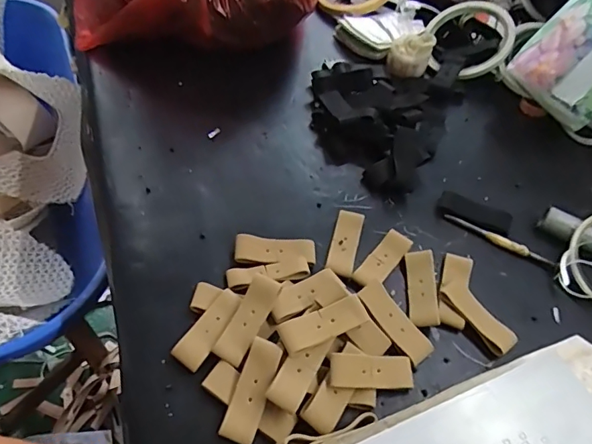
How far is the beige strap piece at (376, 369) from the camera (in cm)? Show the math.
Endpoints: (329, 370), (412, 373)
Actual size ≈ 5.4 cm
Apparent size = √((412 − 329)² + (373 − 370)²) = 83 px
Focal length ≈ 470 px
Distance from the camera = focal length × actual size ÷ apparent size = 470 × 5.4 ÷ 83 = 30.6 cm
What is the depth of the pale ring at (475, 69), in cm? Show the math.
Endpoints: (453, 5), (501, 67)
Actual size ≈ 8.4 cm
Apparent size = √((501 − 453)² + (67 − 5)²) = 78 px
Distance from the camera = focal length × actual size ÷ apparent size = 470 × 8.4 ÷ 78 = 50.6 cm
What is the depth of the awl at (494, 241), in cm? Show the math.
Endpoints: (443, 217), (556, 266)
Actual size ≈ 10.1 cm
Apparent size = √((556 − 443)² + (266 − 217)²) = 123 px
Distance from the camera = focal length × actual size ÷ apparent size = 470 × 10.1 ÷ 123 = 38.6 cm
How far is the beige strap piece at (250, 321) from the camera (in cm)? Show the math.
Endpoints: (270, 279), (224, 361)
Actual size ≈ 6.3 cm
Apparent size = √((270 − 224)² + (361 − 279)²) = 94 px
Distance from the camera = focal length × actual size ÷ apparent size = 470 × 6.3 ÷ 94 = 31.5 cm
